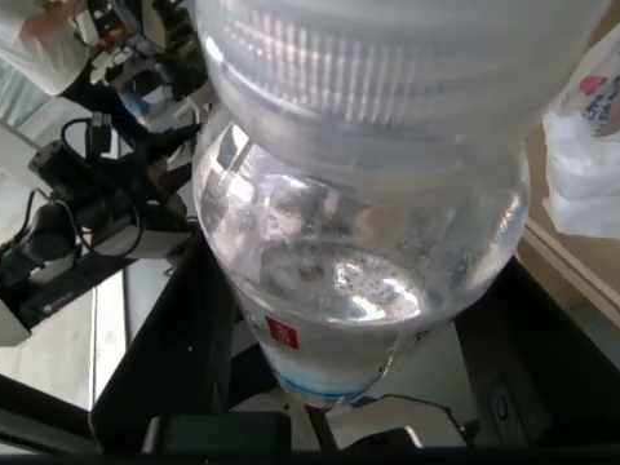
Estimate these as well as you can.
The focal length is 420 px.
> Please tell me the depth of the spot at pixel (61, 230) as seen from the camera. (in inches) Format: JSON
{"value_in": 22.8}
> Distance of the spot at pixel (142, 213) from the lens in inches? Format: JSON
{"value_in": 23.9}
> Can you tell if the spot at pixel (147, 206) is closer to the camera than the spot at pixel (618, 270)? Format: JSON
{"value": false}
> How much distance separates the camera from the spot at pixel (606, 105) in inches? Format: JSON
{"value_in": 21.2}
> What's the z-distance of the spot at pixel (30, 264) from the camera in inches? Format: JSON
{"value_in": 23.8}
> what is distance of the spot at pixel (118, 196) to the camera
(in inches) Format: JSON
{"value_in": 23.1}
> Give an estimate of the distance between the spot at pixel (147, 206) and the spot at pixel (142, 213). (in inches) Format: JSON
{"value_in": 0.6}
